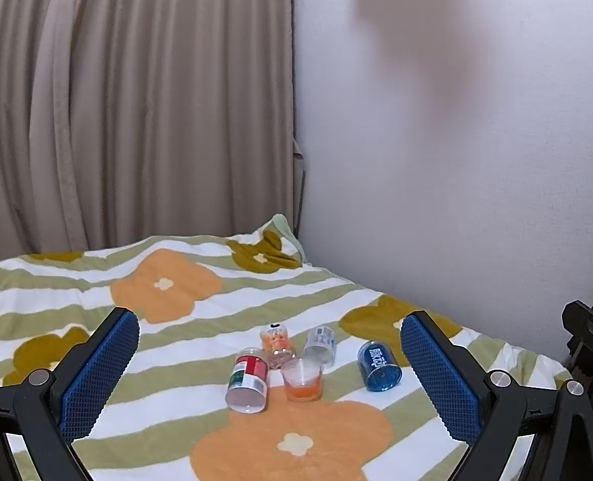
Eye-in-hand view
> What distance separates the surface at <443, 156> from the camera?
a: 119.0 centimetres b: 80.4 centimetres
b
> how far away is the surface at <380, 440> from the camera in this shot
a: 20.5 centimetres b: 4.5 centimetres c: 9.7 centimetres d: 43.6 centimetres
d
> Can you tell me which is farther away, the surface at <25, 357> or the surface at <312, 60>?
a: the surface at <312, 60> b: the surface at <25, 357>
a
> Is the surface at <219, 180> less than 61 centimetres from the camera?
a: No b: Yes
a
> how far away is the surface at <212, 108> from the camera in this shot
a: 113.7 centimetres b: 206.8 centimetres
a
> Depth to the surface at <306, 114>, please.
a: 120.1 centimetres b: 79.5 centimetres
a
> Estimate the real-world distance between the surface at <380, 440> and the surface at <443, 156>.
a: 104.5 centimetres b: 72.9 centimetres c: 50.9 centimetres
b
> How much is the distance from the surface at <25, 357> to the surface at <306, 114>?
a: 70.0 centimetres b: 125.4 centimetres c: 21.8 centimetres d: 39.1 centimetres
b
